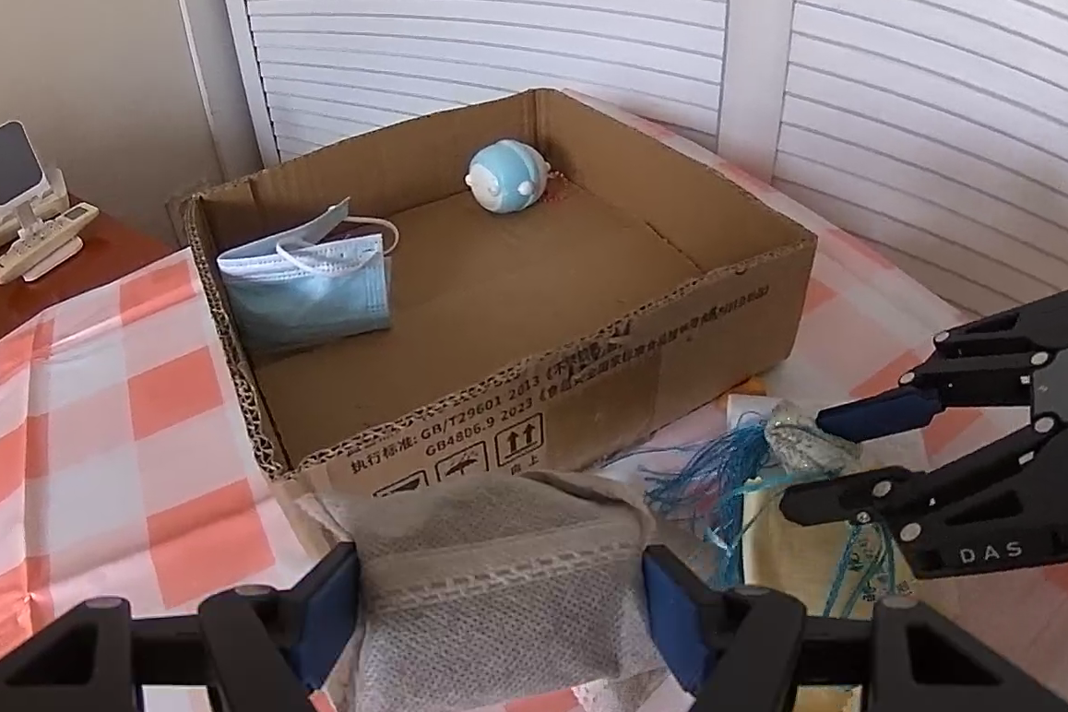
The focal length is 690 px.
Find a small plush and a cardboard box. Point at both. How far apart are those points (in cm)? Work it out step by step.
Small plush: at (509, 172), depth ~ 40.6 cm
Cardboard box: at (647, 343), depth ~ 26.3 cm
Offset across the image ~ 12.7 cm
Depth offset = 40.6 - 26.3 = 14.3 cm
Straight-line distance = sqrt(offset across the image**2 + depth offset**2) = sqrt(12.7**2 + 14.3**2) = 19.1 cm
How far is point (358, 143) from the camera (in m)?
0.409
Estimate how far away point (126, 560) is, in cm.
27.7
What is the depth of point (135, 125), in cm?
84.8
